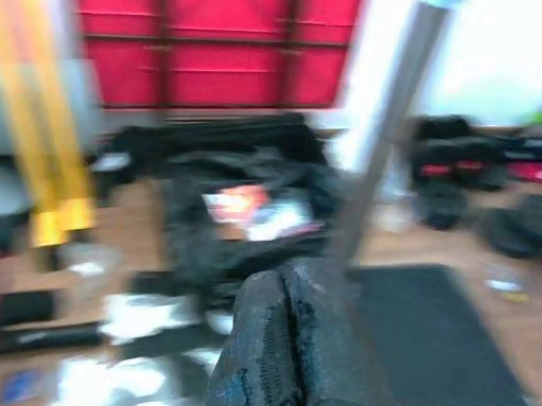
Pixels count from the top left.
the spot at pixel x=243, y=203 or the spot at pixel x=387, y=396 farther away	the spot at pixel x=243, y=203
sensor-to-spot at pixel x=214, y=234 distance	93 centimetres
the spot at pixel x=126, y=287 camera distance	99 centimetres
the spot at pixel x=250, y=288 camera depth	9 centimetres
